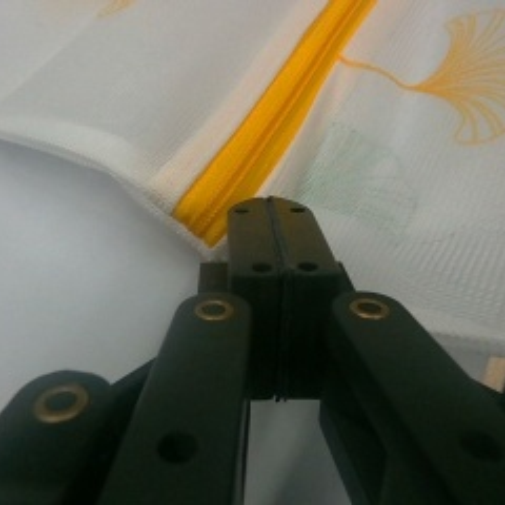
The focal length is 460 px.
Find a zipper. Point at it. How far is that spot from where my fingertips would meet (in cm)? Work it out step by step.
Where the fingertips would meet: at (277, 278), depth: about 11.2 cm
Zipper: at (285, 104), depth: about 12.7 cm
Ahead = object depth - fingertip depth = 12.7 - 11.2 = 1.5 cm
Right of the fingertips: about 0.4 cm
Down from the fingertips: about -4.8 cm
Total distance = sqrt(ahead^2 + right^2 + down^2) = sqrt(1.5^2 + 0.4^2 + (-4.8)^2) = 5.0 cm
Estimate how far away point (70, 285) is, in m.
0.110
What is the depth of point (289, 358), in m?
0.082
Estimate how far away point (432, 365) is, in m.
0.060
